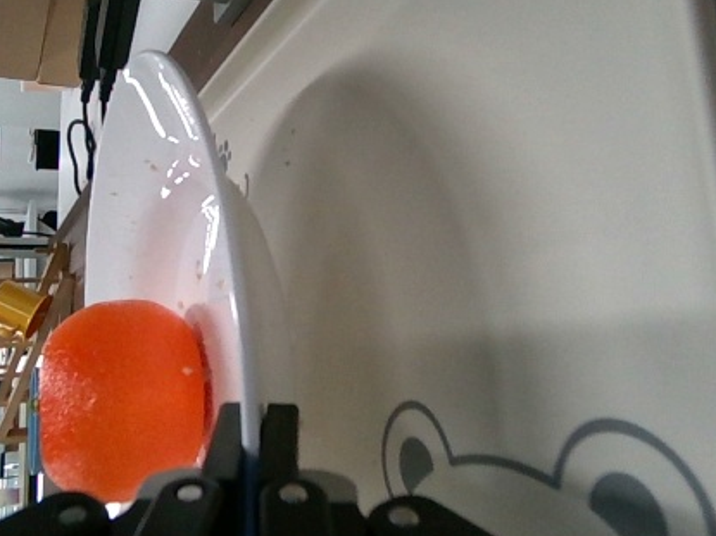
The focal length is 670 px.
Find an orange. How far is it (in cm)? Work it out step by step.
Pixel: (123, 367)
Endpoints: (40, 400), (207, 400)
Size in pixels = 207 - 40 = 167 px
True size ~ 5.6 cm
Depth = focal length * true size / size in pixels = 670 * 5.6 / 167 = 22.5 cm
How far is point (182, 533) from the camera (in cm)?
10.6
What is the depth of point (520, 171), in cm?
15.0
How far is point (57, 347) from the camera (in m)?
0.230
